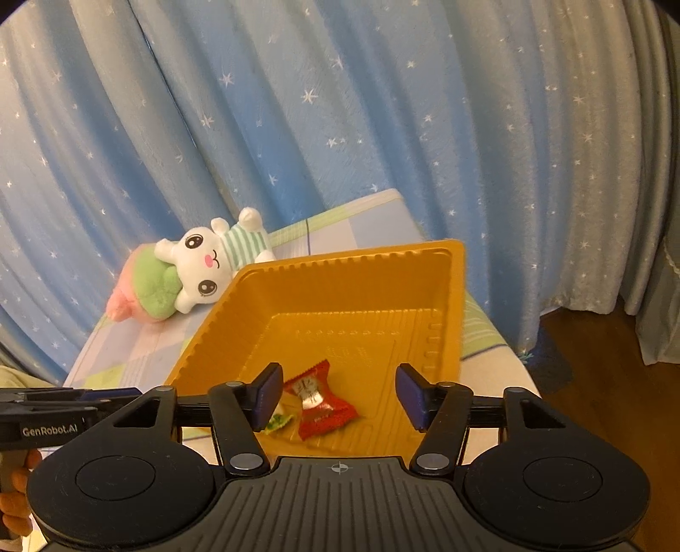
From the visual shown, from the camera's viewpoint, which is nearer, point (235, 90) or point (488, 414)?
point (488, 414)

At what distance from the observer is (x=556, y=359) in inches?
36.75

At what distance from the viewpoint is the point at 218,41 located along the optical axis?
444 mm

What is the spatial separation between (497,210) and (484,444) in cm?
67.2

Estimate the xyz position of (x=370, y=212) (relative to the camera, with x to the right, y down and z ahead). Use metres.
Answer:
(0.054, -0.140, 0.529)

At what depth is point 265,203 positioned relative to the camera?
2.204 ft

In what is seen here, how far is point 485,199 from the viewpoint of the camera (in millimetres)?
722

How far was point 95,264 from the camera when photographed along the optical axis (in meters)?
0.675

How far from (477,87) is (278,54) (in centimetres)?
40.4

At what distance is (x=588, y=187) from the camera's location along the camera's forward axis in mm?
713

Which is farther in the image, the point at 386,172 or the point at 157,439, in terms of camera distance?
the point at 386,172

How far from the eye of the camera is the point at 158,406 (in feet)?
0.257

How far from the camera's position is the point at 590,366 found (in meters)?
0.847

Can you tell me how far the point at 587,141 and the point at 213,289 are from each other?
101.0 cm

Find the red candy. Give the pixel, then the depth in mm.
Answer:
(321,401), 253 mm

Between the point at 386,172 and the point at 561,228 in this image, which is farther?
the point at 561,228

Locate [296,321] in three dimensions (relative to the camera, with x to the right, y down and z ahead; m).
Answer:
(-0.052, 0.033, 0.384)

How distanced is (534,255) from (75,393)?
0.898 m
